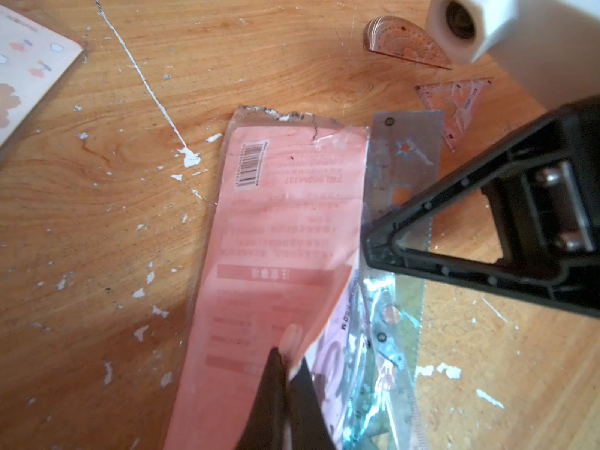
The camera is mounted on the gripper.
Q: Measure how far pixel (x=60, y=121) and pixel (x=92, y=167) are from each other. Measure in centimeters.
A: 3.3 centimeters
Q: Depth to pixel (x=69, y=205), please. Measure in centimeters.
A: 12.0 centimeters
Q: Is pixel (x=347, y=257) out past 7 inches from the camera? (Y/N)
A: N
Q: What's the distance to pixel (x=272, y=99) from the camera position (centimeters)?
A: 18.0 centimeters
